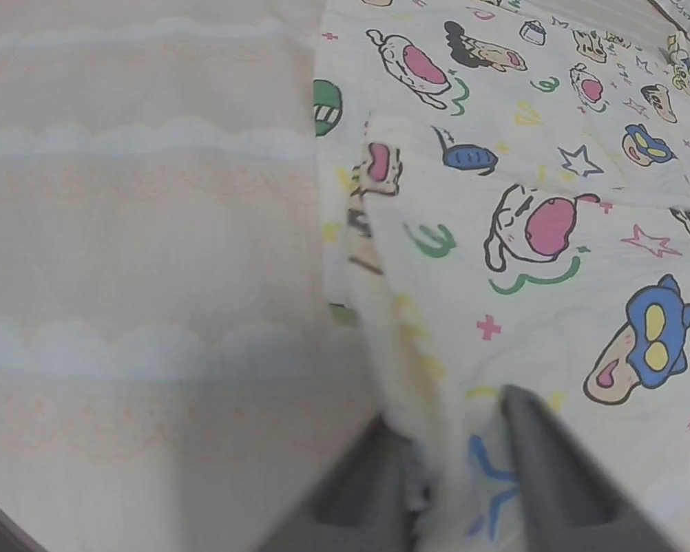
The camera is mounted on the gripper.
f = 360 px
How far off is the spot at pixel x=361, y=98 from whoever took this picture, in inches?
5.7 in.

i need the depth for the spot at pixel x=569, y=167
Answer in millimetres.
149 mm.

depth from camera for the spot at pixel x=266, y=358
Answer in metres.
0.101 m.

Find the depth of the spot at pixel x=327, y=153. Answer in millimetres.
129 mm.

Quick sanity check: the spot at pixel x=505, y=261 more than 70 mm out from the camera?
Yes.

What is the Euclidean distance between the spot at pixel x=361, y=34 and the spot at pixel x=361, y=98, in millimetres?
54 mm.

